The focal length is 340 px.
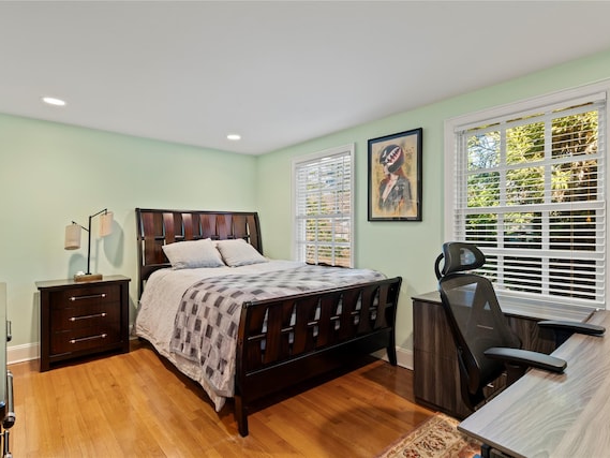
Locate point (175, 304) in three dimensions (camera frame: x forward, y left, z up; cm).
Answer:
(298, 114, -66)

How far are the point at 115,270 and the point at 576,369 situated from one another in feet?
13.4

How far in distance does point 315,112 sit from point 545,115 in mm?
1807

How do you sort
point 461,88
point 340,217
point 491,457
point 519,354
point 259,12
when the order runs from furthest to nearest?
point 340,217
point 461,88
point 259,12
point 519,354
point 491,457

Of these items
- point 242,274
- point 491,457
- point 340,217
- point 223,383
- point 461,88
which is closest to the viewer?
point 491,457

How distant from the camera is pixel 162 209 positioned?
13.6 ft

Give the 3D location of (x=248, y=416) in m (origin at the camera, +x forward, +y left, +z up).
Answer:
(2.34, 0.39, -1.30)

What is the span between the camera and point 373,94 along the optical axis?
2798mm

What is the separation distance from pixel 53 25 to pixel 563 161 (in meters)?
3.23

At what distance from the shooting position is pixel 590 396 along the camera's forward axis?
1003 millimetres

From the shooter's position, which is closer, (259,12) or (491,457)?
(491,457)

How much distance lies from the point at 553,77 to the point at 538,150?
493 mm

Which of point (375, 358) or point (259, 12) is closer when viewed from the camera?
point (259, 12)

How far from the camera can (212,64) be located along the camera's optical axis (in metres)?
2.27

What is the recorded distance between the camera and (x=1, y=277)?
318 centimetres

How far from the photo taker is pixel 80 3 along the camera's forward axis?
65.2 inches

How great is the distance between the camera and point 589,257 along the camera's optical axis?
86.9 inches

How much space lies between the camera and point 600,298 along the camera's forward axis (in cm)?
217

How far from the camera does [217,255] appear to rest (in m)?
3.98

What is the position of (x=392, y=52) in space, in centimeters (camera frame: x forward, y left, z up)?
(212, -55, 111)

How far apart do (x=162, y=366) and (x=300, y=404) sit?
147cm

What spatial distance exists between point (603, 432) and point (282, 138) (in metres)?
3.78

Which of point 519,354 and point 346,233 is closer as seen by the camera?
point 519,354
